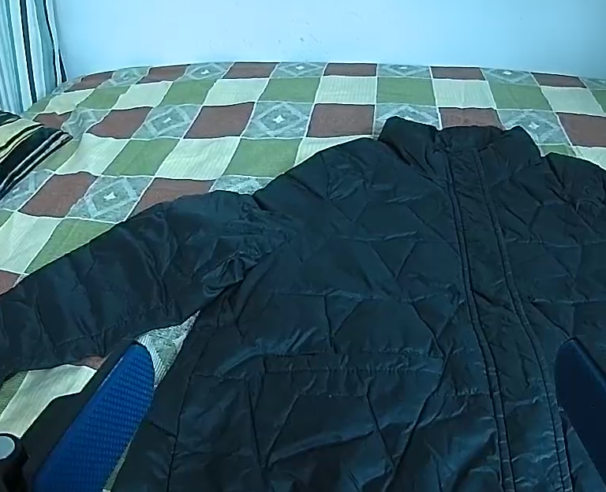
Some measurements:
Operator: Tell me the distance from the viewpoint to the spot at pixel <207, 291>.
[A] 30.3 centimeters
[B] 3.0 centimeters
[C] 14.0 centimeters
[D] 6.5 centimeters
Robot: A
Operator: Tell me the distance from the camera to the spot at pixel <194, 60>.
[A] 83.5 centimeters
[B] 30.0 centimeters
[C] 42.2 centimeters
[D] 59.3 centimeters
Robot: D
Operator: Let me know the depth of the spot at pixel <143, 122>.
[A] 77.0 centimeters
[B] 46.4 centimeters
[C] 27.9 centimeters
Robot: B
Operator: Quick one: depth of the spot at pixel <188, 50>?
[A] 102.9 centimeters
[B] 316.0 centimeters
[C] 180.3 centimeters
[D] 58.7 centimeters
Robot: D
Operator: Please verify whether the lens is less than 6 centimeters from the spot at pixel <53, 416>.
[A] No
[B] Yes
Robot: A
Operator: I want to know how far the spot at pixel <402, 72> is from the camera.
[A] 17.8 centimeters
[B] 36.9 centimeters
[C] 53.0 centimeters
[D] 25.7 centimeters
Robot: C
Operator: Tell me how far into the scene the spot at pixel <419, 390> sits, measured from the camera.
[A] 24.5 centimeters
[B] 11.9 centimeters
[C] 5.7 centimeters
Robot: A
